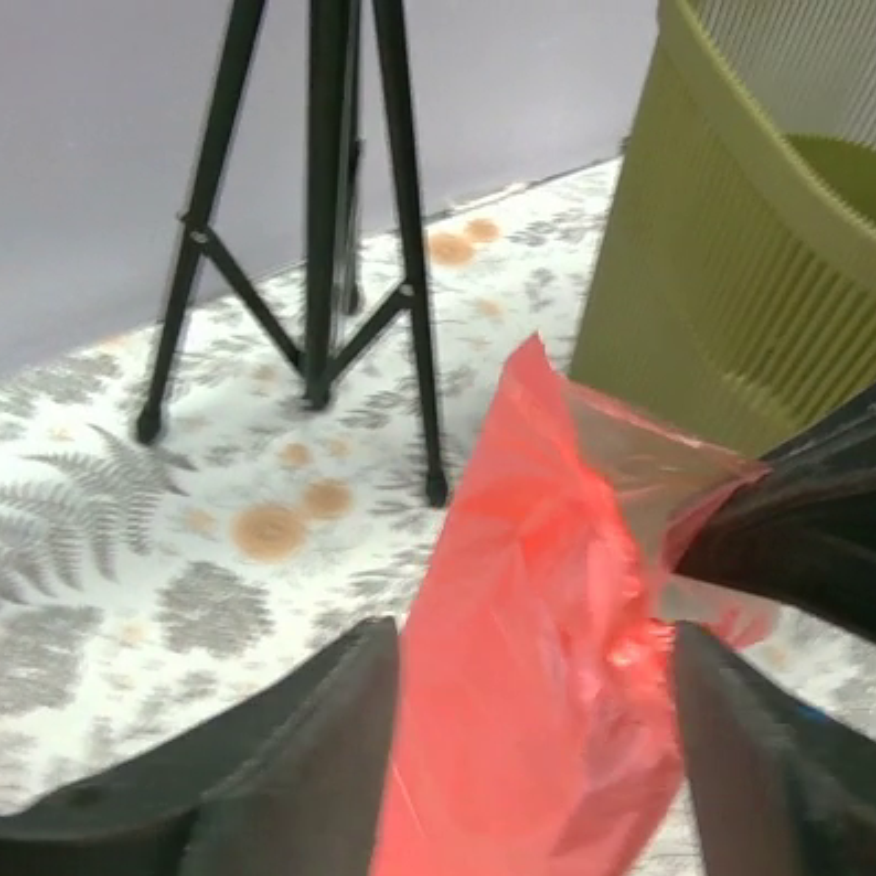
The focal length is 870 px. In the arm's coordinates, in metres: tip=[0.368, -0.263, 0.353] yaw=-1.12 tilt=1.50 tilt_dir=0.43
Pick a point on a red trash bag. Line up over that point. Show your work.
Red trash bag: pixel (539, 762)
Spot straight below the gripper: (471, 768)
Gap right in the image ≈ 0.012 m
Gap up in the image ≈ -0.003 m
Image right, in the arm's axes = (cos(yaw), sin(yaw)) = (cos(-1.12), sin(-1.12)) = (0.436, -0.900)
Image up, in the arm's axes = (-sin(yaw), cos(yaw)) = (0.900, 0.436)
Move = gap right × image right + gap up × image up = 0.012 × (0.436, -0.900) + (-0.003) × (0.900, 0.436) = (0.003, -0.012) m
New position = tip + move = (0.368, -0.263) + (0.003, -0.012) = (0.371, -0.275) m
Length of the move = √(0.003² + (-0.012)²) = 0.012 m
Lined up before moving (within 0.02 m)? 0.012 < 0.02, so yes
